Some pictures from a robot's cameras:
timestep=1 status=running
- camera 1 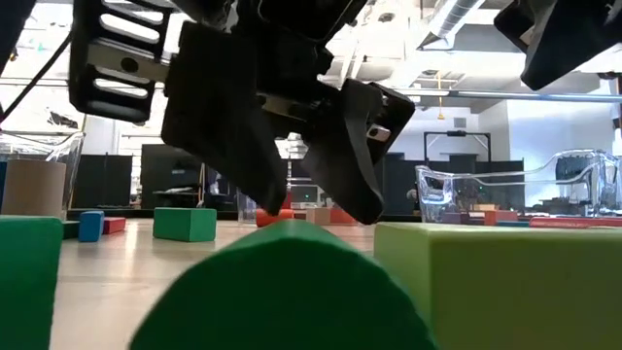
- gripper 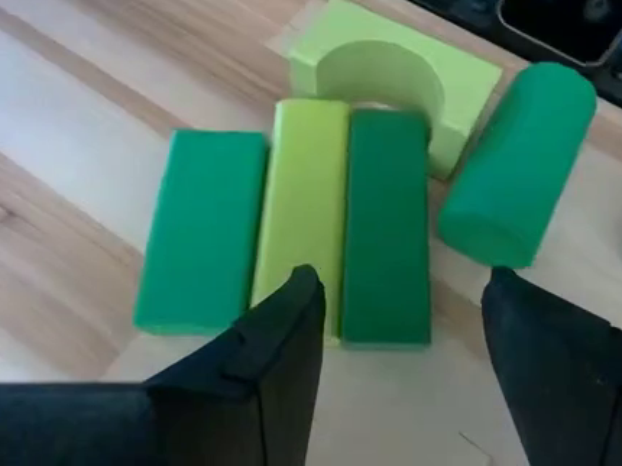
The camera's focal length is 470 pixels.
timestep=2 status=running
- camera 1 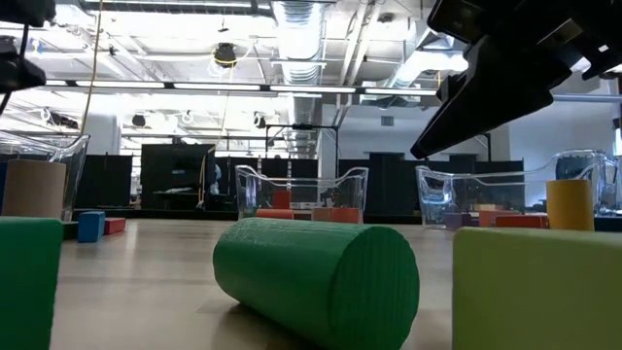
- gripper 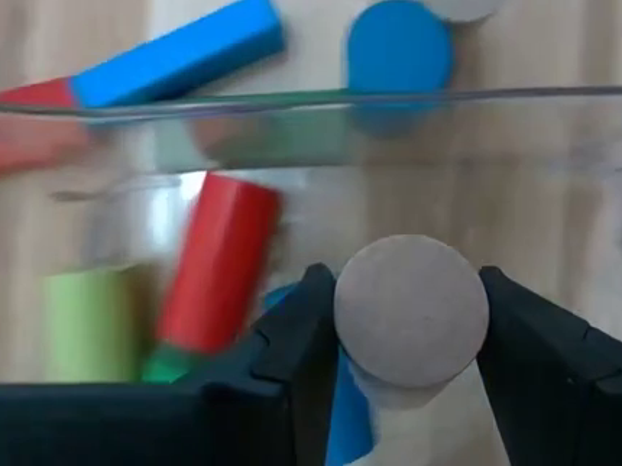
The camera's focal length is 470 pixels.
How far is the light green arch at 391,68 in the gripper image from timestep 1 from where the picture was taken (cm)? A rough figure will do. Around 15 cm
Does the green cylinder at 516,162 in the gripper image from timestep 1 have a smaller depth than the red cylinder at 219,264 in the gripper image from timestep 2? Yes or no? Yes
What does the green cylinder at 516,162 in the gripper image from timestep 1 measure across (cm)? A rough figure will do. Around 3 cm
